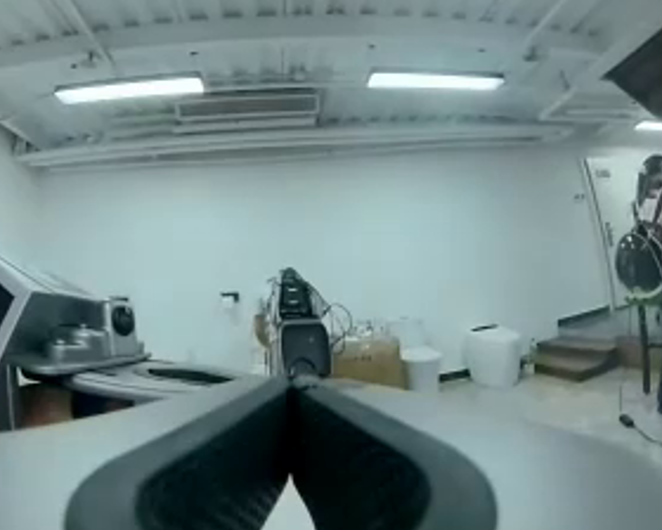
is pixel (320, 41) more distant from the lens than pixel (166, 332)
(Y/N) N.
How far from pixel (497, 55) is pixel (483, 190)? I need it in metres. 1.56 meters.
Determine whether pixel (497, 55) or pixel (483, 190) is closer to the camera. Pixel (497, 55).
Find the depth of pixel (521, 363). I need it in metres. 3.51 meters.
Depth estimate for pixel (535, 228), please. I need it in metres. 3.96 meters.
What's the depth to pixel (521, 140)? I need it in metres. 4.03 meters.
